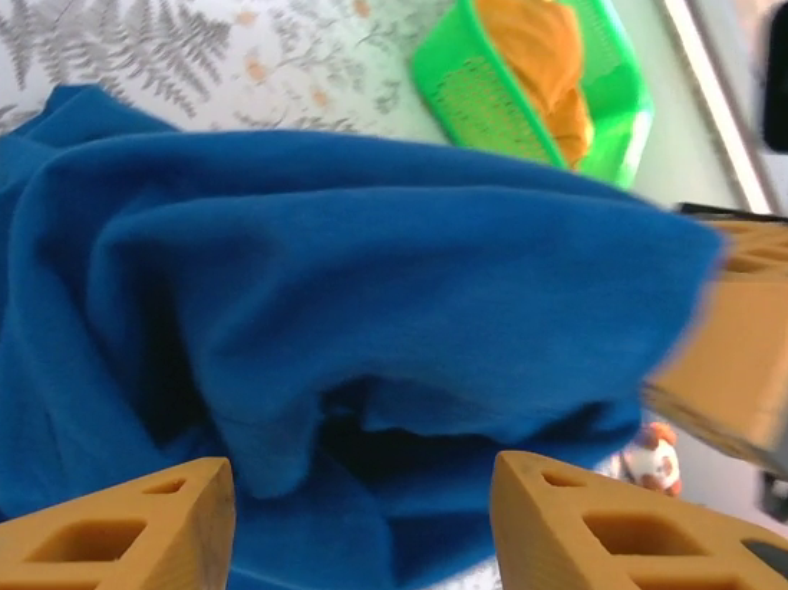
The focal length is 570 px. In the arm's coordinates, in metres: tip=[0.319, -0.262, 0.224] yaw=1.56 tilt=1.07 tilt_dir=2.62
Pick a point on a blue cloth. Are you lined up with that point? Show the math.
Blue cloth: pixel (355, 316)
Spot straight below the gripper: (261, 492)
Gap right in the picture ≈ -0.001 m
Gap up in the picture ≈ 0.030 m
Picture right, in the arm's axes = (cos(yaw), sin(yaw)) = (cos(1.56), sin(1.56)) = (0.011, 1.000)
Picture up, in the arm's axes = (-sin(yaw), cos(yaw)) = (-1.000, 0.011)
Move = gap right × picture right + gap up × picture up = -0.001 × (0.011, 1.000) + 0.030 × (-1.000, 0.011) = (-0.030, -0.001) m
New position = tip + move = (0.319, -0.262) + (-0.030, -0.001) = (0.289, -0.263) m
Length of the move = √((-0.030)² + (-0.001)²) = 0.030 m
Lined up (within 0.02 m)? 0.030 ≥ 0.02, so no
